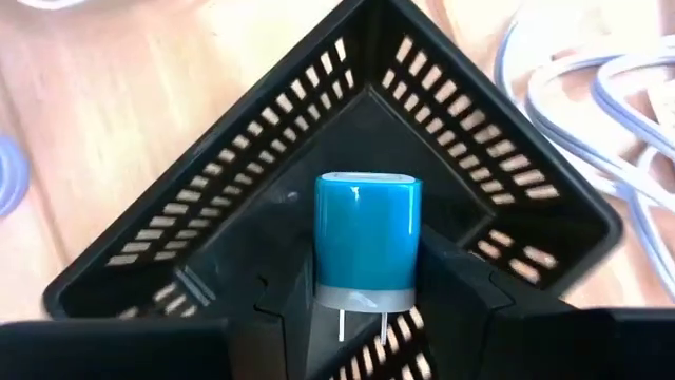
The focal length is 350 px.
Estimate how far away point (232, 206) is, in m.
0.153
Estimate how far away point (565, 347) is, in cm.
4.3
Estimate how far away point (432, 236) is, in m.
0.096
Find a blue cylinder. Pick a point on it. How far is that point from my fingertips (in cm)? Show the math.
Where the fingertips would meet: at (369, 245), depth ≈ 10.9 cm
Blue cylinder: at (366, 211), depth ≈ 8.5 cm
Ahead = object depth − fingertip depth = 8.5 − 10.9 = -2.4 cm
Right of the fingertips ≈ -0.3 cm
Down from the fingertips ≈ -1.2 cm
Straight-line distance = √(ahead² + right² + down²) = √((-2.4)² + (-0.3)² + (-1.2)²) = 2.7 cm
